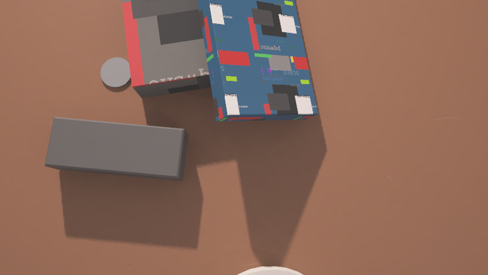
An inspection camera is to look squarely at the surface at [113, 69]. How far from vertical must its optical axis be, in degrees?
0
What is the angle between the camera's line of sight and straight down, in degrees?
10
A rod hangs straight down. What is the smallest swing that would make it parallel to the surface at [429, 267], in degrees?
90
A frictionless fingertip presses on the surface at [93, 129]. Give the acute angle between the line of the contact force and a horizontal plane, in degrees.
90
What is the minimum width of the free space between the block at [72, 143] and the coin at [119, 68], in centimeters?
3
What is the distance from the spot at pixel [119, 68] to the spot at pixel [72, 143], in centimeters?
7
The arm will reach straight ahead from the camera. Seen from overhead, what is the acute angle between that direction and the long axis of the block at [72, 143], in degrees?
84
